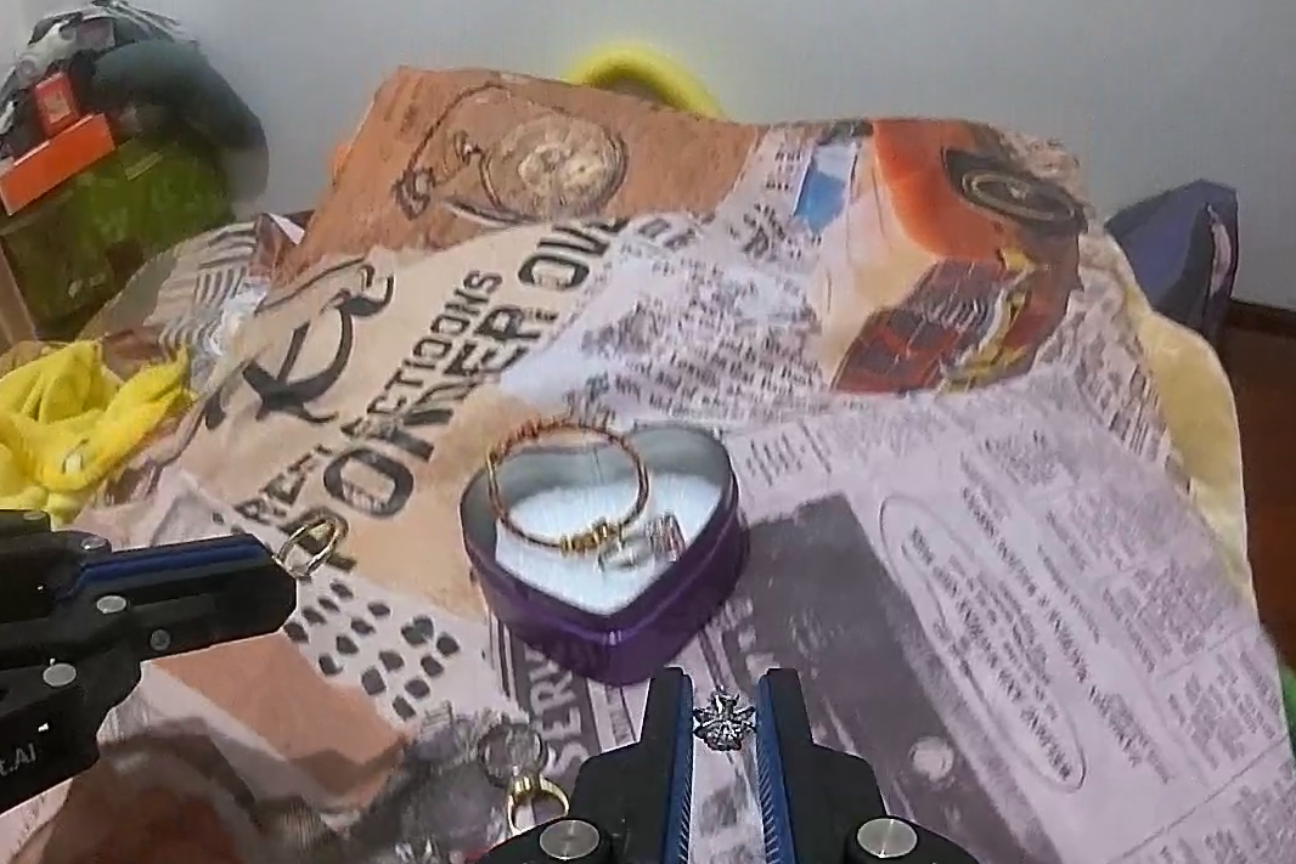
width (the purple heart-shaped tin): 95 mm
depth at the gold clip: 207 mm
